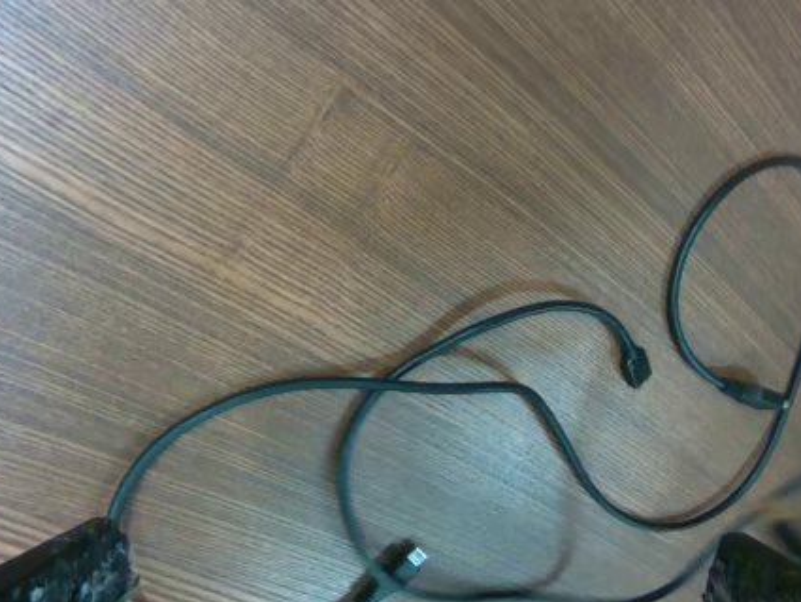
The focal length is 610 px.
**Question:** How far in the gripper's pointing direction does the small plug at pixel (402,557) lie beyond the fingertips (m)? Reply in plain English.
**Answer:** The approach-axis offset between the TCP and the small plug at pixel (402,557) is 0.175 metres.

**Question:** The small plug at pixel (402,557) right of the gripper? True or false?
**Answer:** false

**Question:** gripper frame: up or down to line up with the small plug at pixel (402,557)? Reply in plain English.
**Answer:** In the gripper's frame, the vertical direction toward the small plug at pixel (402,557) is down.

